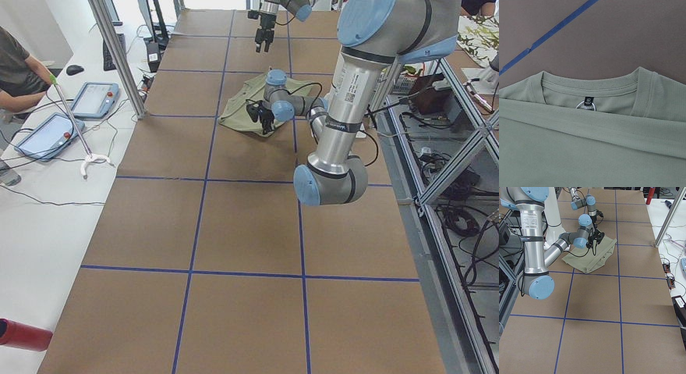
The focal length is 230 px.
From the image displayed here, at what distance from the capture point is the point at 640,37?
0.338 m

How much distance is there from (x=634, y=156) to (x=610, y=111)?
7.3 cm

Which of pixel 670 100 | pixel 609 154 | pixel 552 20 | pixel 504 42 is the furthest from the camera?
pixel 504 42

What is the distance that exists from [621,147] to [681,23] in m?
0.189

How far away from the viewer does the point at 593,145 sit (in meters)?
0.360

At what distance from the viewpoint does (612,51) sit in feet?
1.158

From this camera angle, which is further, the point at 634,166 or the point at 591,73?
the point at 591,73

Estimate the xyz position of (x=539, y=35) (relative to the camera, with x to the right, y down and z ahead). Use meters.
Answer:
(-0.091, -0.100, 0.395)

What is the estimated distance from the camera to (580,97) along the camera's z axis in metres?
0.371

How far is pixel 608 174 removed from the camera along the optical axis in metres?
0.351

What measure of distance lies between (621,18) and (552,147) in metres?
0.230

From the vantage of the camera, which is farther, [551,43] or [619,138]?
[551,43]

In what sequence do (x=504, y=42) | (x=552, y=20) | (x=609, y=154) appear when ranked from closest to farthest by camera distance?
(x=609, y=154)
(x=552, y=20)
(x=504, y=42)

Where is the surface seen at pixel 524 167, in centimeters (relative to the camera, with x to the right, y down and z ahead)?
(-12.0, 13.0, 40.6)

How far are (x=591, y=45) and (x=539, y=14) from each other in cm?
11.0

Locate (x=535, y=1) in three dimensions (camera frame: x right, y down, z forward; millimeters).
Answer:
(-97, -159, 396)

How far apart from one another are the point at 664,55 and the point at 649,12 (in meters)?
0.063

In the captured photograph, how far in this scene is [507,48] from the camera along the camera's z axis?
419mm

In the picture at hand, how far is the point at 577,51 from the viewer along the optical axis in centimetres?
37.2

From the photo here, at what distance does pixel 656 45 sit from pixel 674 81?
56 mm

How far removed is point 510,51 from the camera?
417mm

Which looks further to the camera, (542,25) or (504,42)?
(504,42)

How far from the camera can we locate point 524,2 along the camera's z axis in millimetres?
404
